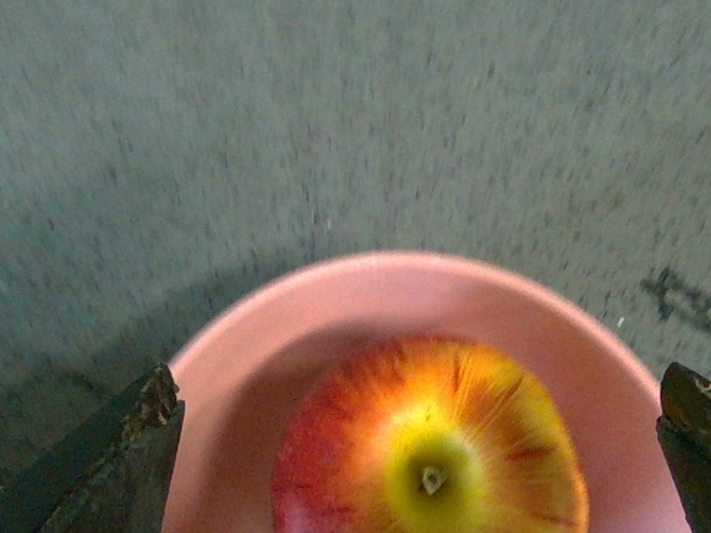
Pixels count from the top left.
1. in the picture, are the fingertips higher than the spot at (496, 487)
Yes
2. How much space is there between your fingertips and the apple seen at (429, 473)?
Approximately 0.026 meters
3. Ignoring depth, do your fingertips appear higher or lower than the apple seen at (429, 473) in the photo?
Higher
